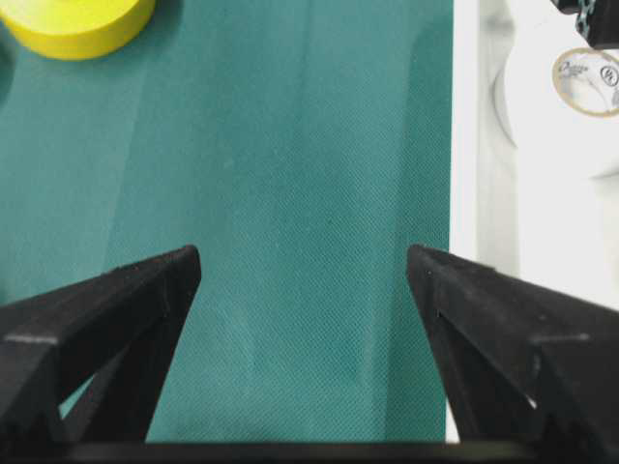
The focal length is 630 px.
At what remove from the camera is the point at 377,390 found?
251 millimetres

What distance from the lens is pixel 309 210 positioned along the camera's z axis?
0.896 ft

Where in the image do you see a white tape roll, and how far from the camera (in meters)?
[561, 106], 0.273 meters

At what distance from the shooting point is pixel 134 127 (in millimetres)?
280

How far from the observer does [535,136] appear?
28.0cm

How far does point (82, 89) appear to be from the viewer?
0.28 m

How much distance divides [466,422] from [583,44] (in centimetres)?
22.6

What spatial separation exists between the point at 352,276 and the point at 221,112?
9.6cm

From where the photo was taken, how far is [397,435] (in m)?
0.24

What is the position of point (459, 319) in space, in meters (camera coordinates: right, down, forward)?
(0.029, 0.015, 0.117)

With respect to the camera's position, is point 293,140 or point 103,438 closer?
point 103,438

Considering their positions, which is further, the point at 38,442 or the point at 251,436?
the point at 251,436

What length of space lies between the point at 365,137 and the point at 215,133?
0.07 m

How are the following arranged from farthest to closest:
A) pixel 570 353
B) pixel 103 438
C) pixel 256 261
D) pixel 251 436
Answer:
pixel 256 261, pixel 251 436, pixel 103 438, pixel 570 353

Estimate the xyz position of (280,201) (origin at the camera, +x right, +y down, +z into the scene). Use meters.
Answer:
(-0.011, -0.017, 0.273)

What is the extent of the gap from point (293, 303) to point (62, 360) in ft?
0.57

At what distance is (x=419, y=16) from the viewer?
1.013 feet

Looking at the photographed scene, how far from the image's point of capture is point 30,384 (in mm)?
80
